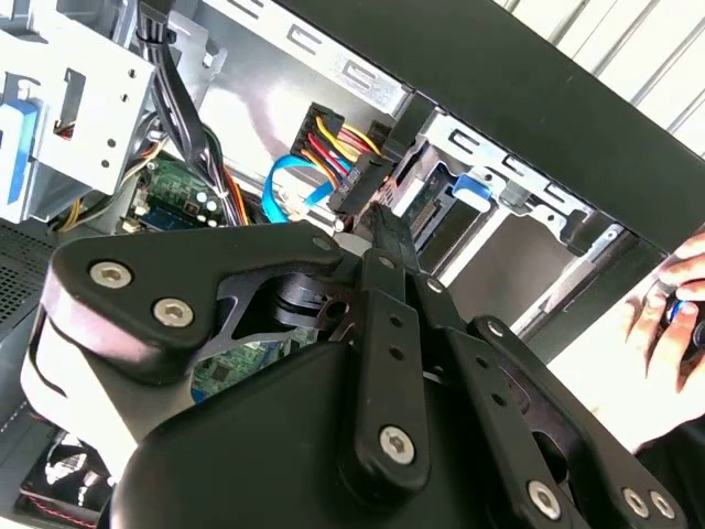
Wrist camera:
### How distant is the surface at column 300, row 18 from the surface at column 643, row 36?
0.280 metres

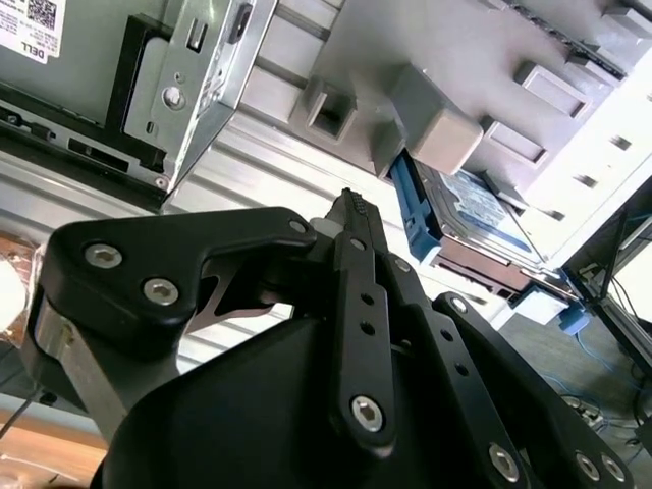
### How distant is the surface at column 252, row 97 from the surface at column 76, row 160?
0.176 metres

